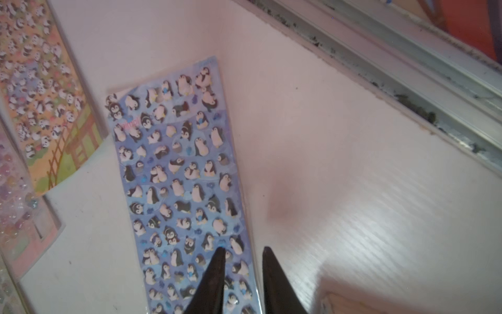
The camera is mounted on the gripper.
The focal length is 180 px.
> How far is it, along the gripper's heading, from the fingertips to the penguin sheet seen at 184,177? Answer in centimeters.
About 4.5 cm.
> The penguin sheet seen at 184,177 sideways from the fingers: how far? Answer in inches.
1.7 in to the left.
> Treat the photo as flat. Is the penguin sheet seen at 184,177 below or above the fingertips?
Above.
